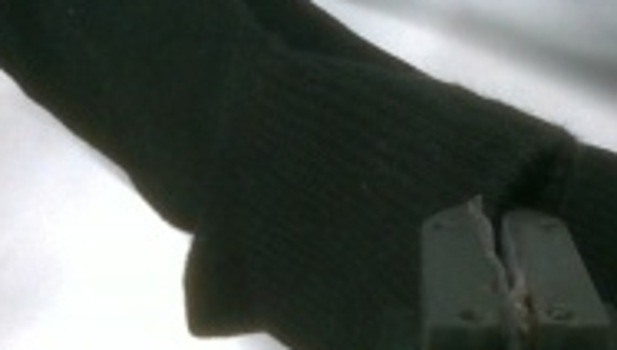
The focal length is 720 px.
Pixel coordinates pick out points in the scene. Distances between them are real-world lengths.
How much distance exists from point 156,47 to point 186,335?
0.352 feet

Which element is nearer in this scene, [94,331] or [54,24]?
[54,24]

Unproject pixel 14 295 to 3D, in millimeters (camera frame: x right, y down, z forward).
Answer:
(-124, 52, 327)

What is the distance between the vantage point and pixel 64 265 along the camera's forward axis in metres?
0.313

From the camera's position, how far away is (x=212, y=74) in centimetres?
19.0

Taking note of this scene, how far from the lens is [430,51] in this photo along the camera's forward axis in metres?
0.233

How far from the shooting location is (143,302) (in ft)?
0.914

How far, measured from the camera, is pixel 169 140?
0.675 ft

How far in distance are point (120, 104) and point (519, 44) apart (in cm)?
11.9

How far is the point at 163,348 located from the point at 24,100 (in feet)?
0.536

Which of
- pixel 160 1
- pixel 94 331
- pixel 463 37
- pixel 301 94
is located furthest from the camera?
pixel 94 331

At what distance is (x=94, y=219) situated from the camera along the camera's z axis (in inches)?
12.23

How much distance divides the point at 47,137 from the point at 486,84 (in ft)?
0.710

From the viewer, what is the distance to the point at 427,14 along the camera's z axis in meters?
0.239

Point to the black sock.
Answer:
(282, 146)

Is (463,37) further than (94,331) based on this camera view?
No

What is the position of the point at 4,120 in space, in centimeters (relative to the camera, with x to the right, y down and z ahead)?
(-14.4, -2.5, 37.3)

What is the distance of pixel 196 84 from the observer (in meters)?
0.195
